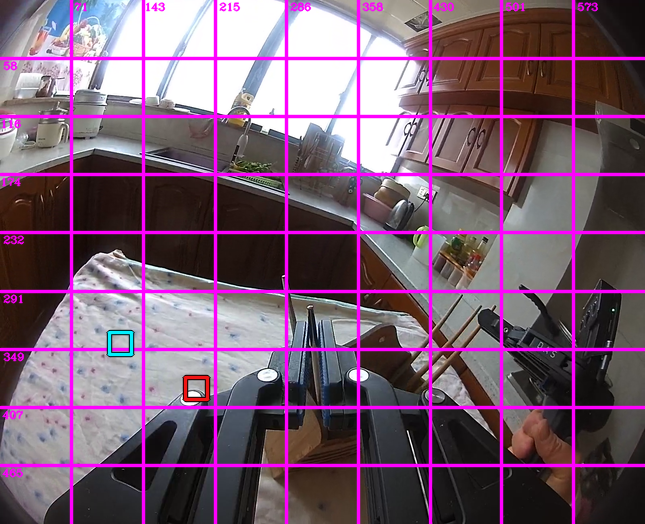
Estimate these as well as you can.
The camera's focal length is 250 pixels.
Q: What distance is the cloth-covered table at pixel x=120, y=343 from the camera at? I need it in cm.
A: Around 24.8 centimetres.
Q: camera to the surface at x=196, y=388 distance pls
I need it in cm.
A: Around 25.6 centimetres.
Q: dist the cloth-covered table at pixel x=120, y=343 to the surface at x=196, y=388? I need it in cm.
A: Around 12.2 centimetres.
